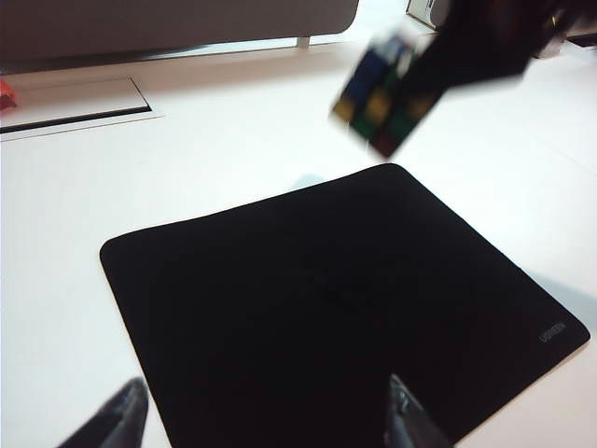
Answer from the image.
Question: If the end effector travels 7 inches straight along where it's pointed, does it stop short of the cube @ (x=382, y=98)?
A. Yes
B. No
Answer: A.

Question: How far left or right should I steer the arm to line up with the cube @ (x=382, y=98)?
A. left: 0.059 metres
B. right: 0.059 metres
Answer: B.

